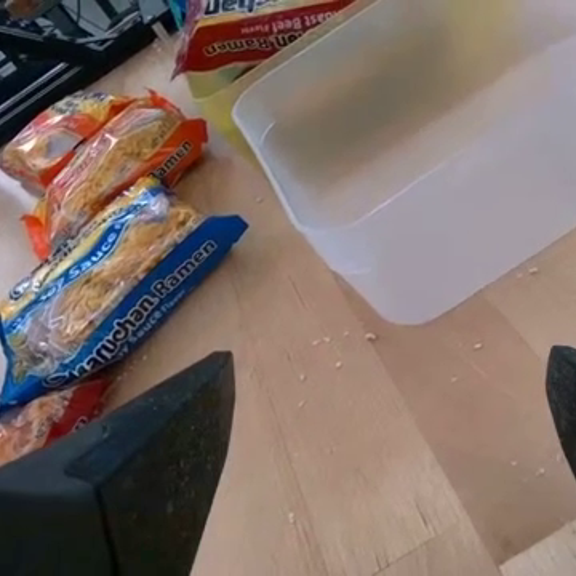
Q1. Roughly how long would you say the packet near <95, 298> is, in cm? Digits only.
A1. 12.5

